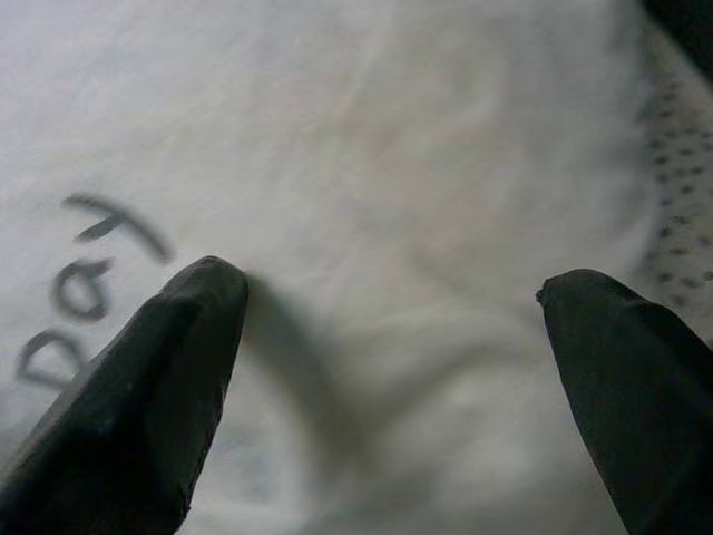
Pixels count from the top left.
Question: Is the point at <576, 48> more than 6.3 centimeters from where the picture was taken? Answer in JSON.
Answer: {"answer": true}

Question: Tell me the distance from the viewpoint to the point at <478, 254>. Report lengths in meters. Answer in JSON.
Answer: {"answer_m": 0.113}

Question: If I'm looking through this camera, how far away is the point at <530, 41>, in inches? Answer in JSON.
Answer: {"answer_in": 5.2}

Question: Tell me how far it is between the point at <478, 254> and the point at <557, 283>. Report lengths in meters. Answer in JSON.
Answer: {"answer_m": 0.022}

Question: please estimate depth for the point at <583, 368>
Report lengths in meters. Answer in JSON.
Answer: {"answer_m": 0.087}

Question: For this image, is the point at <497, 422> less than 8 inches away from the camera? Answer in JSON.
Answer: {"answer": true}

